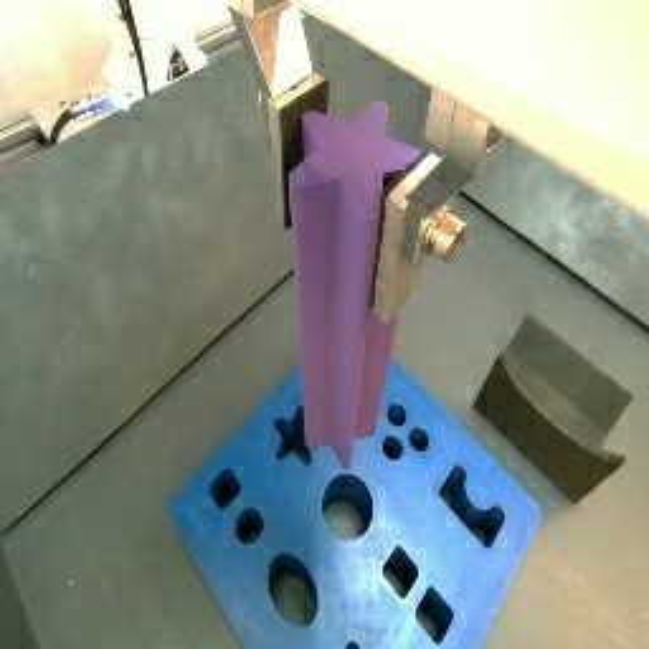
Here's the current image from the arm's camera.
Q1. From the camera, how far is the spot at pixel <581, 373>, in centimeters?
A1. 43.5 cm

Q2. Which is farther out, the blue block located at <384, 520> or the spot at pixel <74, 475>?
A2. The spot at pixel <74, 475>

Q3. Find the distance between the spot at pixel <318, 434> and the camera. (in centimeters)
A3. 22.7 cm

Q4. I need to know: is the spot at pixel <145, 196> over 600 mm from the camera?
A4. Nope

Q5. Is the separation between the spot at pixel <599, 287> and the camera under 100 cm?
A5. Yep

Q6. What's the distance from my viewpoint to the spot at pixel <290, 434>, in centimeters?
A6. 38.4 cm

